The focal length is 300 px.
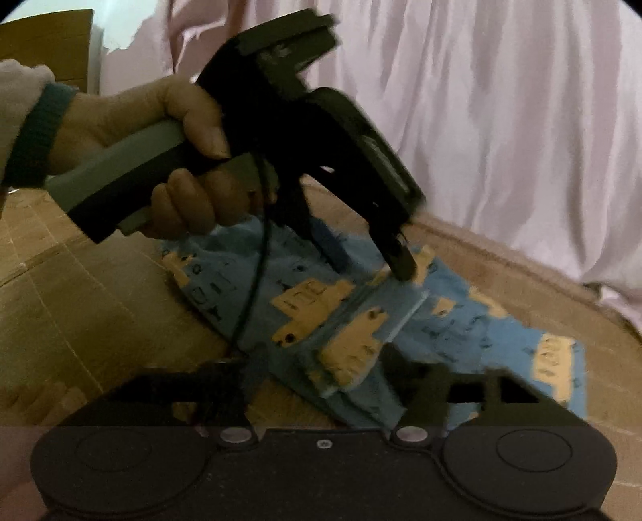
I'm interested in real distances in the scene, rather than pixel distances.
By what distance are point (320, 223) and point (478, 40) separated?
1.177 ft

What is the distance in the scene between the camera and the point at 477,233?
1.431 ft

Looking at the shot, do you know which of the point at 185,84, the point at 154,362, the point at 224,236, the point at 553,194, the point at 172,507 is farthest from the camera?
the point at 553,194

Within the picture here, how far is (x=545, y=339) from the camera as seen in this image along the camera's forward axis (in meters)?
0.234

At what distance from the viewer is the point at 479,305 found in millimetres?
264

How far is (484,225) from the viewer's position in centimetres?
42.6

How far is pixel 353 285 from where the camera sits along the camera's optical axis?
0.876ft

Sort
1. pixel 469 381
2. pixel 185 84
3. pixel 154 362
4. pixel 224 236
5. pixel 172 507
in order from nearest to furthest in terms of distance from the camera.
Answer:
pixel 172 507 < pixel 469 381 < pixel 185 84 < pixel 154 362 < pixel 224 236

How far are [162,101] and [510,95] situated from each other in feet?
1.370

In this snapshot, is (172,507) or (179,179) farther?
(179,179)

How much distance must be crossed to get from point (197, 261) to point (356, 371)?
0.567ft

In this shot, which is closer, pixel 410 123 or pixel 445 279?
pixel 445 279

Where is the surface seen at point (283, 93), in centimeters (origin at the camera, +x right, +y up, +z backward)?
(-2.4, 9.7, -13.5)

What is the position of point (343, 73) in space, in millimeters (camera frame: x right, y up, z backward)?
(24, 343, -420)

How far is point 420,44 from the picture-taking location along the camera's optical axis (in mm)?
340

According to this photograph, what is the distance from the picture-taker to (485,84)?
0.314 m

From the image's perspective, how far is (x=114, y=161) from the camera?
0.118 m

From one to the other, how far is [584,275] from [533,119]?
0.845 ft

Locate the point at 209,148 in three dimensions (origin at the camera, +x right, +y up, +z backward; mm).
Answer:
(-62, 66, -136)

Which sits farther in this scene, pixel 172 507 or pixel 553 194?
pixel 553 194

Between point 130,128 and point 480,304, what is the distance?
1.029ft

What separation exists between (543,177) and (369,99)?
0.300 m

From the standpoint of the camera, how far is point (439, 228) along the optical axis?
1.391ft
